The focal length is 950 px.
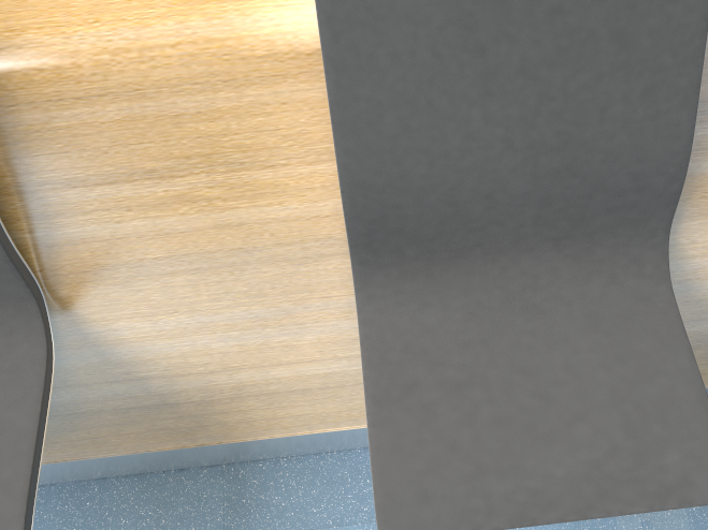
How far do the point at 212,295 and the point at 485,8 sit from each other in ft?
2.07

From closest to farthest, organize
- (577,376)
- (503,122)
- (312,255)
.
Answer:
(503,122) → (577,376) → (312,255)

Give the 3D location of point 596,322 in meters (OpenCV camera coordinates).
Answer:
(0.37, 0.09, 1.43)

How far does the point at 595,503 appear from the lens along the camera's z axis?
4.19 ft

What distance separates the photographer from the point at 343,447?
1.75m

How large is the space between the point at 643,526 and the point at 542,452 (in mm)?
463

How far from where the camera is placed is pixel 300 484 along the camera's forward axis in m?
1.73

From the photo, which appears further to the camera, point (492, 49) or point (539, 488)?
point (539, 488)

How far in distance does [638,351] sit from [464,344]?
259 mm

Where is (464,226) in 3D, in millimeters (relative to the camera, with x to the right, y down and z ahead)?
(162, -56, 1390)

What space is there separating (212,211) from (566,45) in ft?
1.84

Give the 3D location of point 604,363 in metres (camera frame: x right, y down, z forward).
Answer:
(0.37, 0.14, 1.38)

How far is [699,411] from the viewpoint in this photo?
1317 mm

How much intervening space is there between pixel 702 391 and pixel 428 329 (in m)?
0.41

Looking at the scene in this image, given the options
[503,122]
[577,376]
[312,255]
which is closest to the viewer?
[503,122]

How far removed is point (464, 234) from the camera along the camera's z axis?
1406 mm

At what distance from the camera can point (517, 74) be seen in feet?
4.01

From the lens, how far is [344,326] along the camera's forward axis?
1571mm

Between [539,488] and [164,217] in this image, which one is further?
[164,217]

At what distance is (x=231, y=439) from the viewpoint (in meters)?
1.73

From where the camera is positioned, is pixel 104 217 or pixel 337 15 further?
pixel 104 217

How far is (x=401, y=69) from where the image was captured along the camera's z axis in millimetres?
1212

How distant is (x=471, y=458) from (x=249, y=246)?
0.46m
